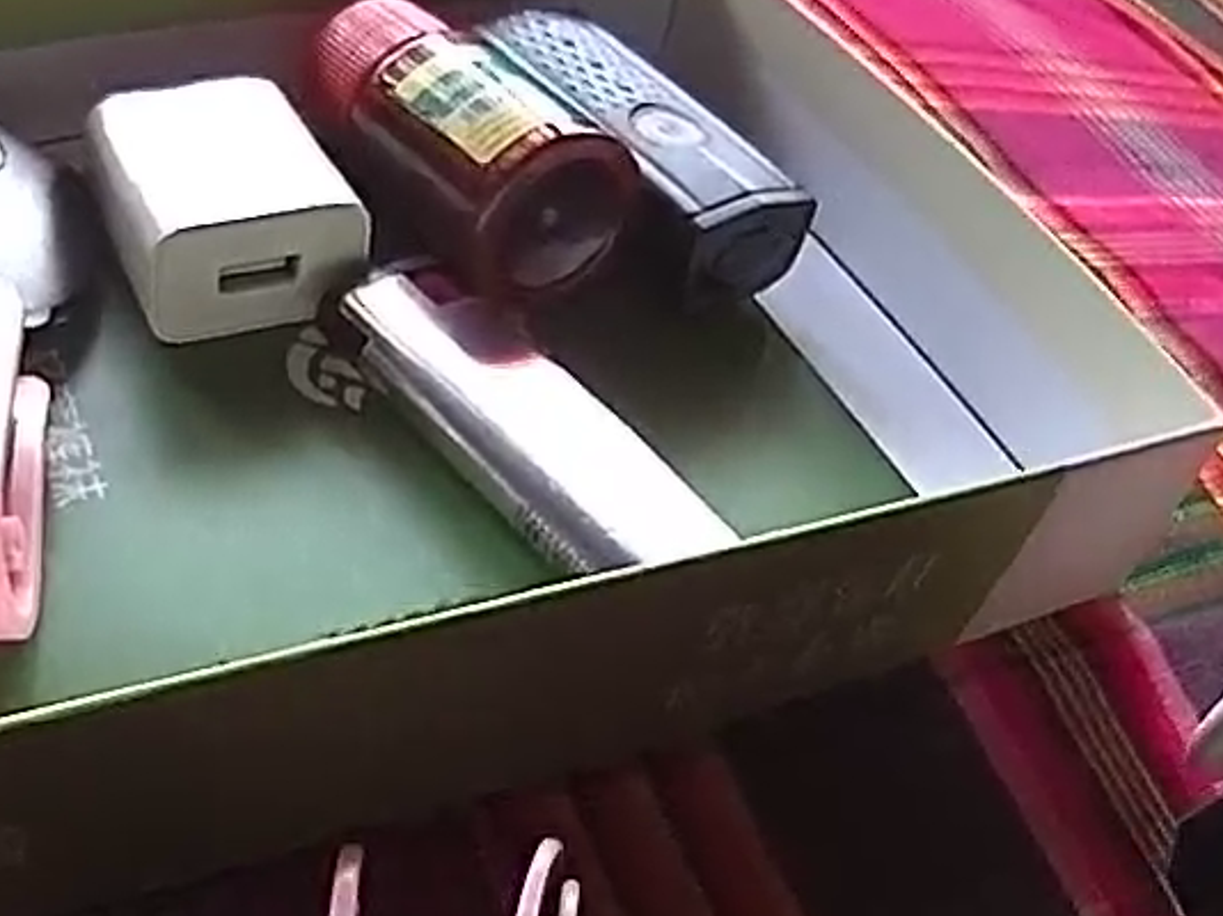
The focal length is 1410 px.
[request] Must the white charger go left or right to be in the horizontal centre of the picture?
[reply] Right
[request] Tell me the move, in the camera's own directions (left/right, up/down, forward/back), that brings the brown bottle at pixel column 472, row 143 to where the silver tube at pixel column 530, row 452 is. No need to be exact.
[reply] 1 cm right, then 5 cm down, then 1 cm back
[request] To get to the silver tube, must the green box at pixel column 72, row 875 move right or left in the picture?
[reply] Right
